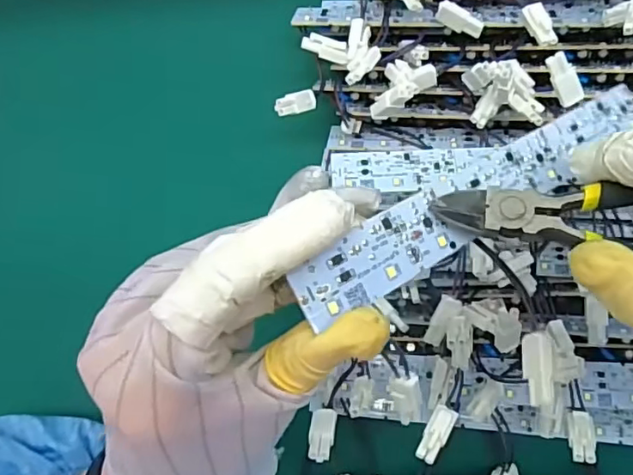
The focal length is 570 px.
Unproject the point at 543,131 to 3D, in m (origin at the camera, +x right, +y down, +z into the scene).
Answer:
(0.093, -0.043, 0.225)

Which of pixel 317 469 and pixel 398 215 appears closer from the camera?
pixel 398 215

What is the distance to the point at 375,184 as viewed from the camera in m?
0.28

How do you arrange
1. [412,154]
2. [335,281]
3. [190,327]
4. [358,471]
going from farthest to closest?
[358,471] → [412,154] → [335,281] → [190,327]

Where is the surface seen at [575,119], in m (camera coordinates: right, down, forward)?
(0.111, -0.051, 0.235)

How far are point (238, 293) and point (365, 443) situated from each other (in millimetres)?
213

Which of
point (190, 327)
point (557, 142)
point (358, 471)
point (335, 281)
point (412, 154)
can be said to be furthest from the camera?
point (358, 471)

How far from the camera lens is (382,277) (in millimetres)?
183

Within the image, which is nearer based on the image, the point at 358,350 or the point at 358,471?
the point at 358,350

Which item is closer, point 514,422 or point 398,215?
point 398,215

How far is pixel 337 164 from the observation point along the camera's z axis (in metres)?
0.29

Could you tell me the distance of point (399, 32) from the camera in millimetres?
317

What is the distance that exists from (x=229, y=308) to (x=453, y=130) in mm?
218

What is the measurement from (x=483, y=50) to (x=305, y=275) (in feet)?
0.69

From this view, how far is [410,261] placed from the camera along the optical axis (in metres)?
0.19

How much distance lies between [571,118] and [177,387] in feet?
0.62

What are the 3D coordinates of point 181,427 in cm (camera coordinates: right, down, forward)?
(-3.8, 5.3, 16.7)

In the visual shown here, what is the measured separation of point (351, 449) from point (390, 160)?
0.554 ft

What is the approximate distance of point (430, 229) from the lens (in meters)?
0.19

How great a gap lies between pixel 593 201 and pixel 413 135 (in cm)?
15.8

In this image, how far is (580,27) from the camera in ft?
0.97

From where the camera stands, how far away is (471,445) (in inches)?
13.43

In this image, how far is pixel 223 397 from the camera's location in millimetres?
172
